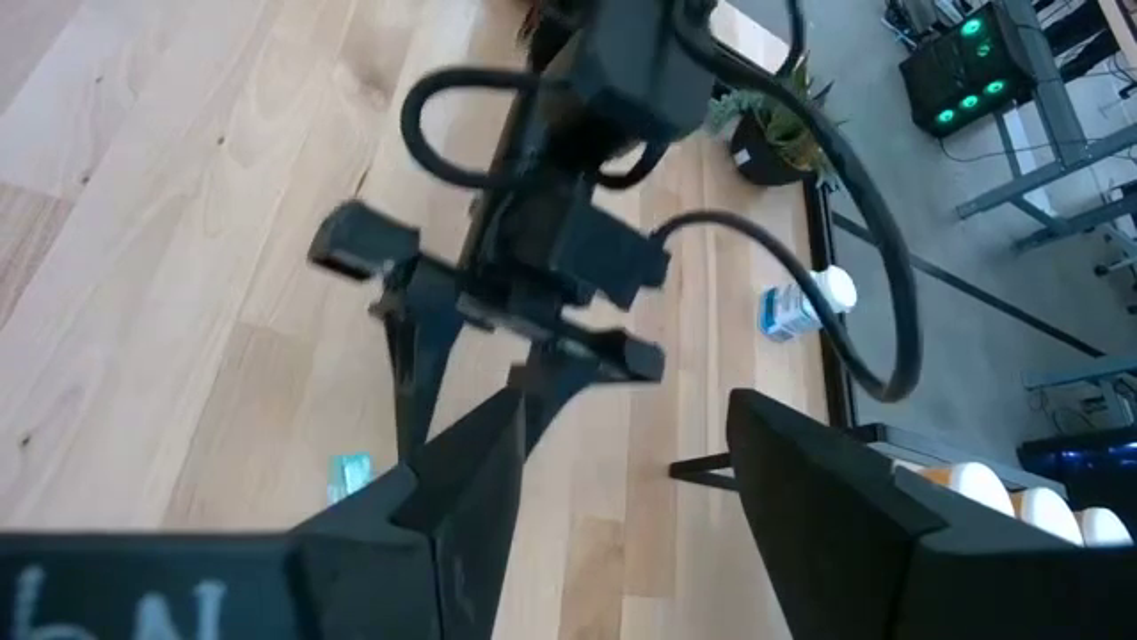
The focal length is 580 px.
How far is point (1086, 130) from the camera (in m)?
2.71
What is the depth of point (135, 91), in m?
0.35
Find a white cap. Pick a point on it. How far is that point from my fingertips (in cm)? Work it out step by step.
Where the fingertips would meet: pixel (626, 416), depth ≈ 10.9 cm
White cap: pixel (835, 281), depth ≈ 52.1 cm
Ahead = object depth - fingertip depth = 52.1 - 10.9 = 41.2 cm
Right of the fingertips ≈ 23.1 cm
Down from the fingertips ≈ -5.2 cm
Distance = √(ahead² + right² + down²) = √(41.2² + 23.1² + (-5.2)²) = 47.5 cm
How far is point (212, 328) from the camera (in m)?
0.33
